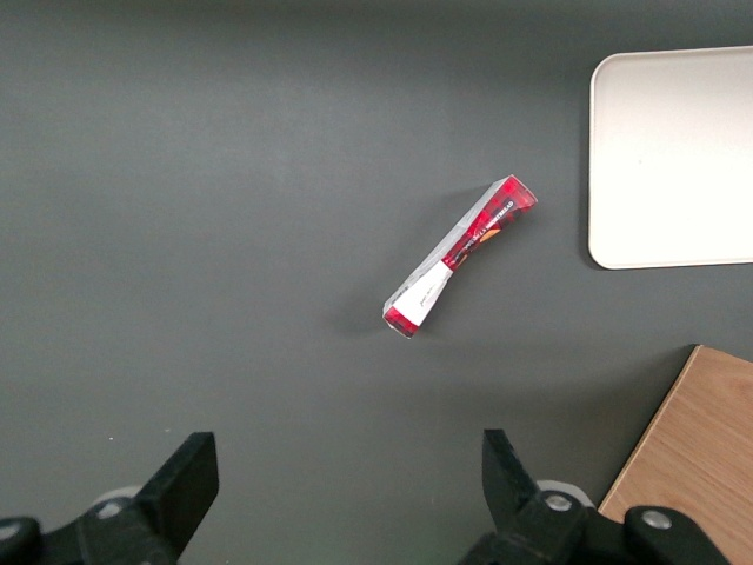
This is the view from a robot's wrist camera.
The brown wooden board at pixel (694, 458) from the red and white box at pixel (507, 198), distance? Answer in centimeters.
approx 38.5 centimetres
